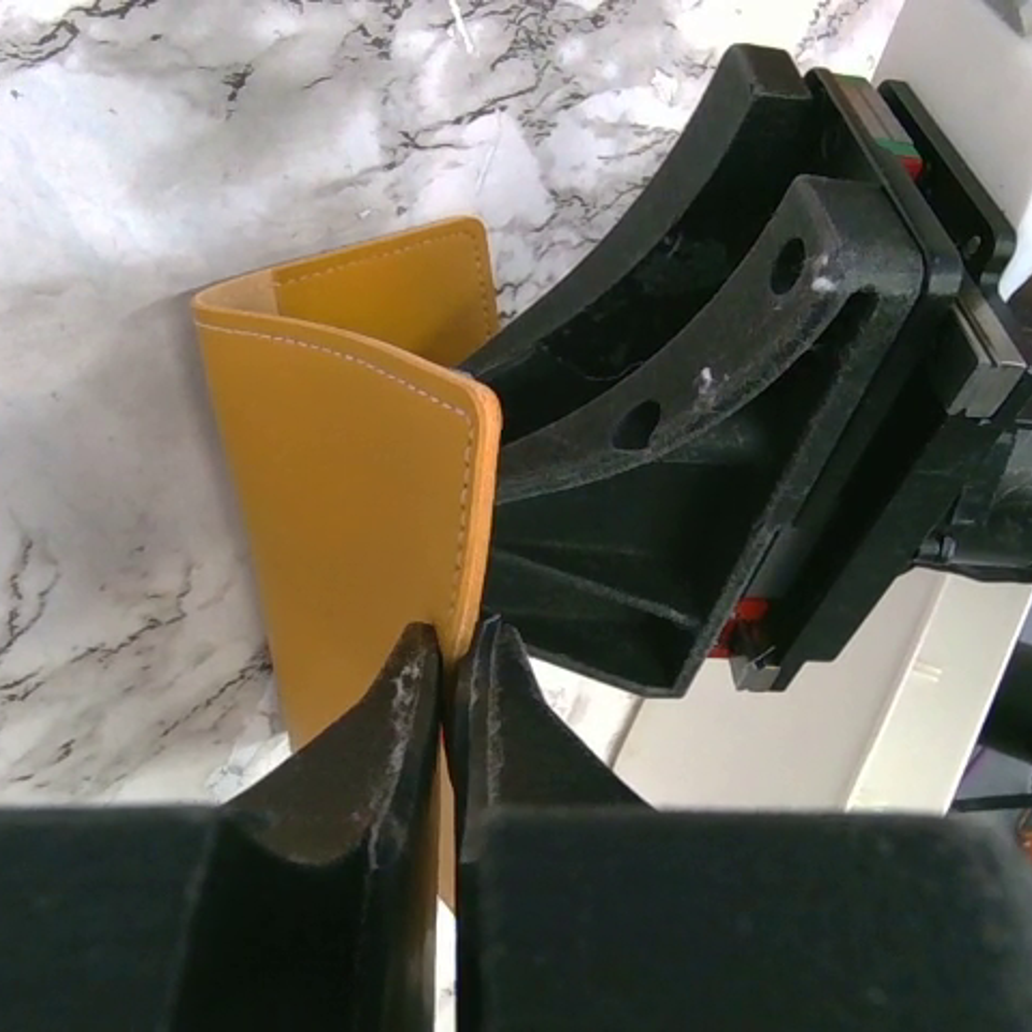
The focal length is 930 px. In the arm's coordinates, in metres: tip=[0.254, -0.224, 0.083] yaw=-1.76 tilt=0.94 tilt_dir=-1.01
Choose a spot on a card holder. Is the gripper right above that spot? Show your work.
Card holder: pixel (353, 517)
Where the gripper would land: (344, 594)
Error right in the picture ≈ -0.008 m
Error up in the picture ≈ 0.020 m
Picture right, in the arm's axes = (cos(yaw), sin(yaw)) = (cos(-1.76), sin(-1.76)) = (-0.188, -0.982)
Picture up, in the arm's axes = (-sin(yaw), cos(yaw)) = (0.982, -0.188)
Move = error right × picture right + error up × picture up = -0.008 × (-0.188, -0.982) + 0.020 × (0.982, -0.188) = (0.021, 0.004) m
Target = tip + move = (0.254, -0.224) + (0.021, 0.004) = (0.275, -0.220) m
Length of the move = √(0.021² + 0.004²) = 0.021 m
Lined up (within 0.02 m)? 0.021 ≥ 0.02, so no
